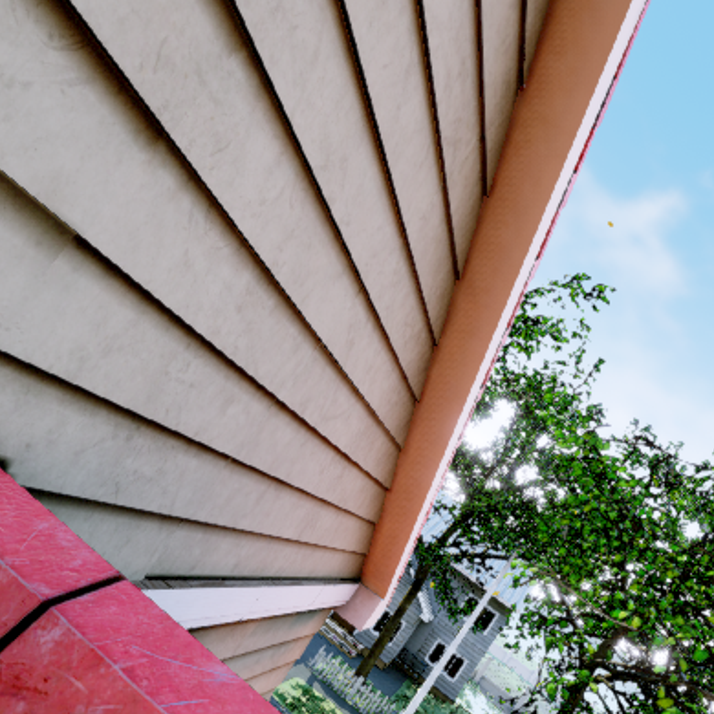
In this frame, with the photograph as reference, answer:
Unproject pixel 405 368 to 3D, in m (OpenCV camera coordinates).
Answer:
(0.25, 0.08, 2.93)

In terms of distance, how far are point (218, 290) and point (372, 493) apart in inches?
95.1

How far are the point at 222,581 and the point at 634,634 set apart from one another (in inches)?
179

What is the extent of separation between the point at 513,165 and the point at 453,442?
1.64m

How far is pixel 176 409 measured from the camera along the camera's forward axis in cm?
165

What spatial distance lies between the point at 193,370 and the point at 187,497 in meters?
0.52

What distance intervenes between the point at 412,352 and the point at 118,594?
2078 mm

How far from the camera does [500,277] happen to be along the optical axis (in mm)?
2735

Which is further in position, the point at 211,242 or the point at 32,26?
the point at 211,242

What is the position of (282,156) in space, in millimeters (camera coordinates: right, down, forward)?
(-163, -462, 1507)

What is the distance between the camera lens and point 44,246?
1148mm

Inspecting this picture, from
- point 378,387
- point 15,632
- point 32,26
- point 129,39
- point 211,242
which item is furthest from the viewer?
point 378,387

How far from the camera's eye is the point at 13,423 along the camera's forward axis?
127 cm

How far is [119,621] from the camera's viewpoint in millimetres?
925

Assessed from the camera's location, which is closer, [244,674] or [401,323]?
[401,323]

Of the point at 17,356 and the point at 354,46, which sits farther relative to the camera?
the point at 354,46

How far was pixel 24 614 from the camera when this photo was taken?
891mm

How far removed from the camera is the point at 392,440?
11.3 feet

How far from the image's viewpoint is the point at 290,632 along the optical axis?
3.89 m

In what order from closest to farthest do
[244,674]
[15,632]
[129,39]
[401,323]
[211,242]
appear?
1. [15,632]
2. [129,39]
3. [211,242]
4. [401,323]
5. [244,674]

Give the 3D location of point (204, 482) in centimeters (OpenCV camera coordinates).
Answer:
(-49, 43, 197)

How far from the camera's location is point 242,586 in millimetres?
2579

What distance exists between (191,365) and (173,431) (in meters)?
0.22
